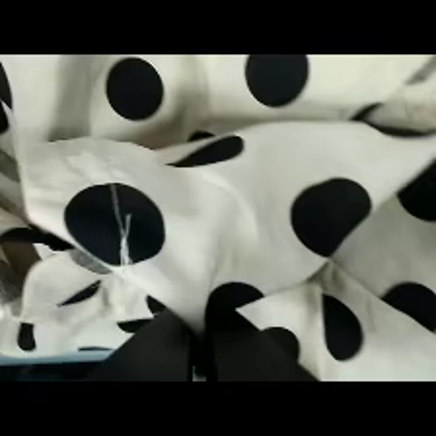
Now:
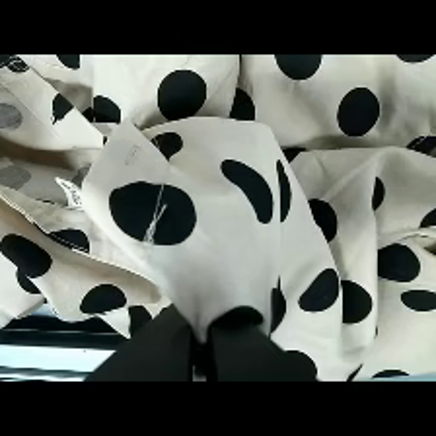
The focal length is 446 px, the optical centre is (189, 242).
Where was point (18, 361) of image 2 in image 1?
out of view
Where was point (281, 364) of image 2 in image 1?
on the gripper
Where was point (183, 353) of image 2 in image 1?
on the gripper
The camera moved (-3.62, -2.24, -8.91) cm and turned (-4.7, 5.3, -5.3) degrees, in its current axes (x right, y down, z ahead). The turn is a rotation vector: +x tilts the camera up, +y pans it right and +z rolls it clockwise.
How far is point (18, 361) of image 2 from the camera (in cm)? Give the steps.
Match in image 1: out of view, so can't triangulate
Estimated depth ≈ 42.3 cm
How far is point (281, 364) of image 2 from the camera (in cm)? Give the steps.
Match in image 1: it moves with the camera, so can't triangulate
Estimated depth ≈ 13.2 cm
